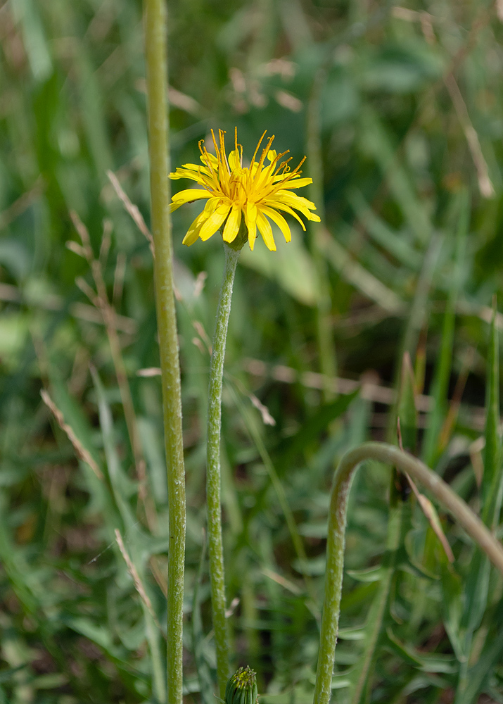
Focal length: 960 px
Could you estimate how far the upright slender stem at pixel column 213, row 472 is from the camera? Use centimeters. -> Around 20.4 cm.
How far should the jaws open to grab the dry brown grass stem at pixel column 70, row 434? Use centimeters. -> Around 0.2 cm.
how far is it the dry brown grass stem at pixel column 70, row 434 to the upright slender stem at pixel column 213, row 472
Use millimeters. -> Around 55 mm.
